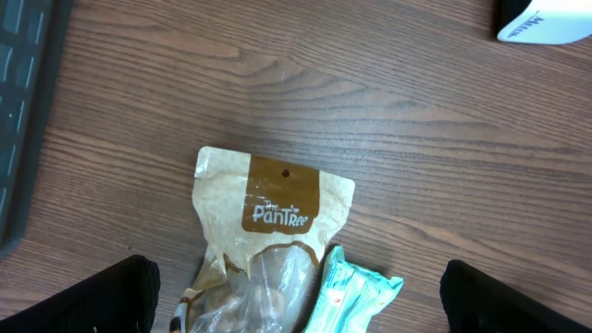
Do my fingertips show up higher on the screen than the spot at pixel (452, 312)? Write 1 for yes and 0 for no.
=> 1.
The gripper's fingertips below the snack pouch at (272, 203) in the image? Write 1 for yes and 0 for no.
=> 1.
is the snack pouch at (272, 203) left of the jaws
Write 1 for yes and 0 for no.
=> 1
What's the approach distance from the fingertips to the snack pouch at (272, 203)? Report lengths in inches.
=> About 5.6in.
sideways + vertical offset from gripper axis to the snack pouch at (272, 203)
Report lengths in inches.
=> 0.8in to the left, 2.6in down.
